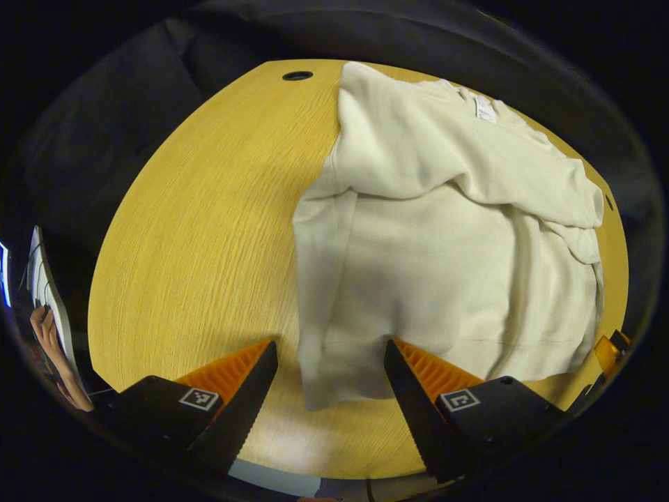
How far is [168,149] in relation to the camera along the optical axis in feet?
0.59

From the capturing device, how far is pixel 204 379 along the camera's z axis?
3.04 inches

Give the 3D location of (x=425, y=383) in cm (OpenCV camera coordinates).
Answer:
(4.2, 7.0, 8.1)

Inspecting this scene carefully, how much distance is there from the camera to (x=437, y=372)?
90mm

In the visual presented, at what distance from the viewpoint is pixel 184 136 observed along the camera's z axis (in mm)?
184

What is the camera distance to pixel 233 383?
0.08 meters

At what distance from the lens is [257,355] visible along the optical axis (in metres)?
0.11

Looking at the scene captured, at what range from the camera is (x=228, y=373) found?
8.8 cm

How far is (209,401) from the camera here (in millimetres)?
57

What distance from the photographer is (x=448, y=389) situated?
0.07 metres

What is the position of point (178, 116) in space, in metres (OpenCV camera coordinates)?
(-0.354, -0.350, 0.318)
